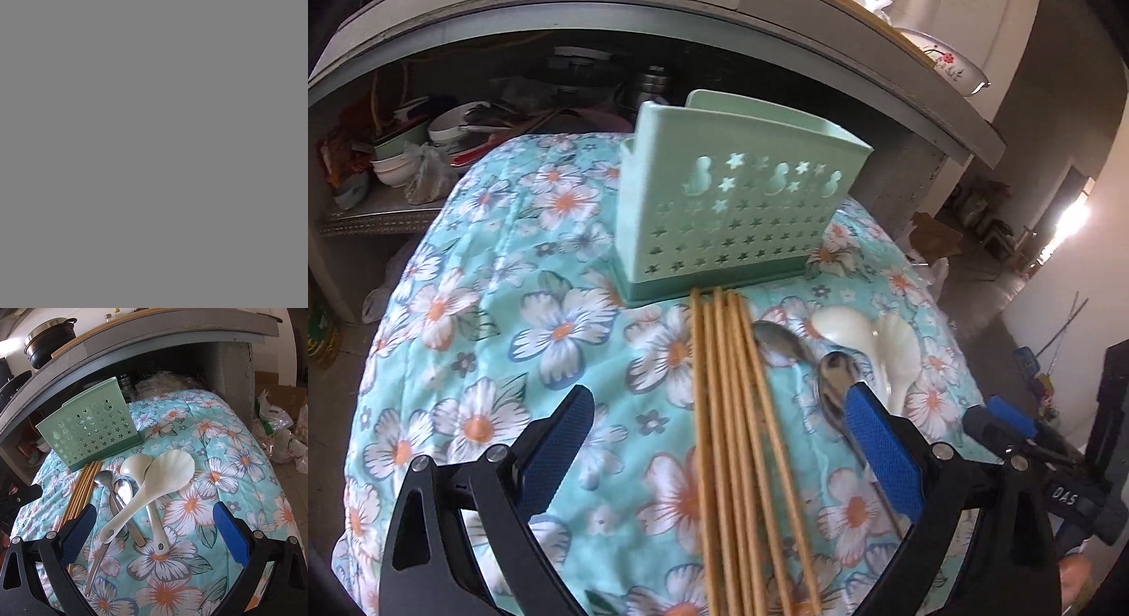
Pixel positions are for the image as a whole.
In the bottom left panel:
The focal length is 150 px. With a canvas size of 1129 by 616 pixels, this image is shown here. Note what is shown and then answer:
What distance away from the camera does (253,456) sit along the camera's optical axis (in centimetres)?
19.0

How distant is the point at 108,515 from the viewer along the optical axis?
198 mm

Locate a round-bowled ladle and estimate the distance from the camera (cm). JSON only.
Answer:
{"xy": [135, 464], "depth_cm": 22.9}

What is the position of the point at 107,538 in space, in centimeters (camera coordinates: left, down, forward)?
(6.0, 9.8, 16.2)

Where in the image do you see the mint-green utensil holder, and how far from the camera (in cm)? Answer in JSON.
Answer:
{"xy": [90, 428], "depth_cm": 26.2}

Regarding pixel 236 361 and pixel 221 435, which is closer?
pixel 221 435

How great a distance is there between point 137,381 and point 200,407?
623 mm

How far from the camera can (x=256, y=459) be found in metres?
0.185

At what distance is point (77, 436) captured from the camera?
262 mm

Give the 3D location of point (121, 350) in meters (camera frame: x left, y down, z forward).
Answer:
(0.094, -0.329, 0.332)

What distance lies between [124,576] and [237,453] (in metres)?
0.227

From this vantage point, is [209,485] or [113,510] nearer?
[209,485]

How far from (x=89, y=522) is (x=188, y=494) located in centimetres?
12.6

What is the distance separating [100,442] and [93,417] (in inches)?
2.25

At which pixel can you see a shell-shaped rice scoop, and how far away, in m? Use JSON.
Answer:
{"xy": [172, 472], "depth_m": 0.215}

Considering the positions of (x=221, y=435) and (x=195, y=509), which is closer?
(x=195, y=509)

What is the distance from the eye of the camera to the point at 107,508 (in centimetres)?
20.8

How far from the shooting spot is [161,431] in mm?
296

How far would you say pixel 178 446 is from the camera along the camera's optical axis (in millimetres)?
248

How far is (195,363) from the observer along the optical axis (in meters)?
0.662
